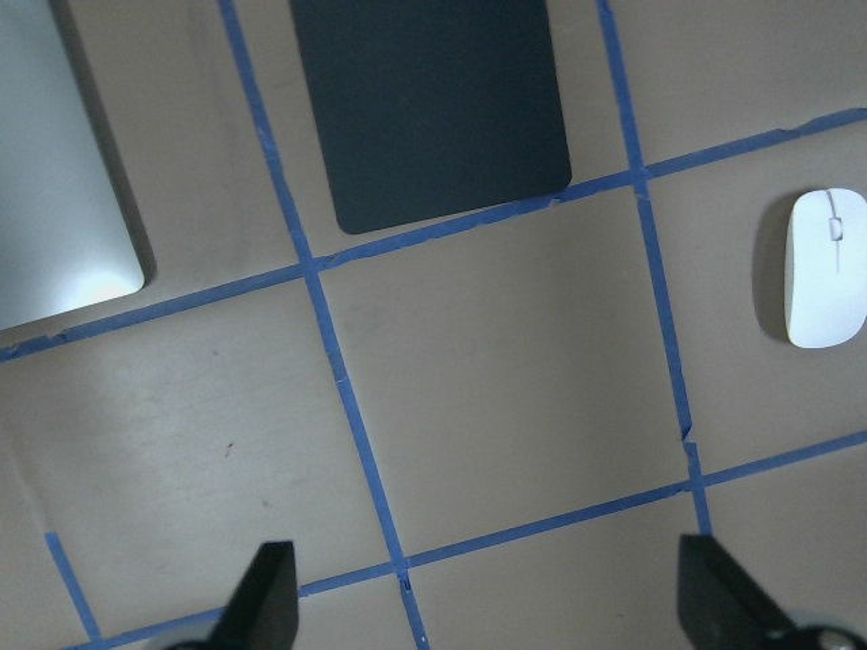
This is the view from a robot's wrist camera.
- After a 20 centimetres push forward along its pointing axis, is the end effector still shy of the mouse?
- yes
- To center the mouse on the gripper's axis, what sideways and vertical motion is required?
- About 25.3 centimetres right and 8.3 centimetres up.
